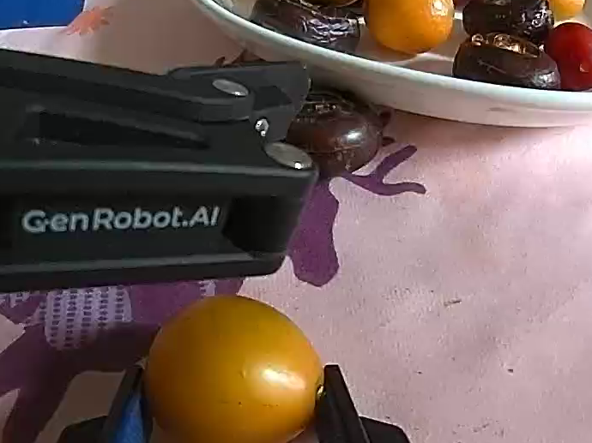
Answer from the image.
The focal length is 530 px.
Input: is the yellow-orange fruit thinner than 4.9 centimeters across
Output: Yes
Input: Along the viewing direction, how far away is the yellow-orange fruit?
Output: 10.2 centimeters
